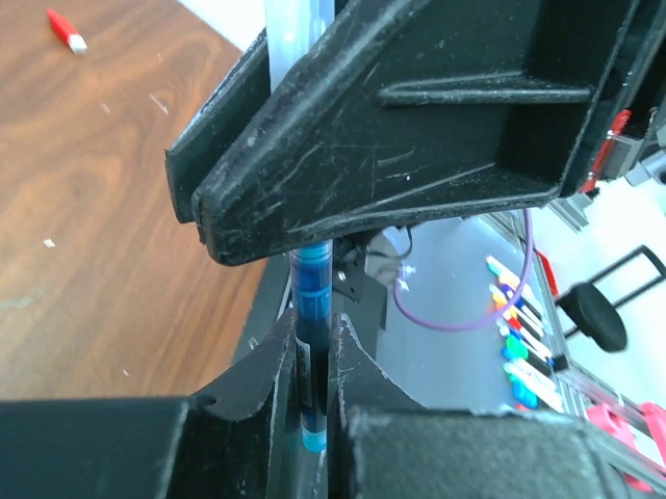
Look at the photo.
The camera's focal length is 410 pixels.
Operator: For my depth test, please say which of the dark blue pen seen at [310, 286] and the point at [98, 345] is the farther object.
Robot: point at [98, 345]
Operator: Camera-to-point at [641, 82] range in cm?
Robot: 8.9
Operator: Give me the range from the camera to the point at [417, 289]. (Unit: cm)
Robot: 56.1
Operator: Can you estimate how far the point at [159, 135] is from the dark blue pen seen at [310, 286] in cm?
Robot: 38.6
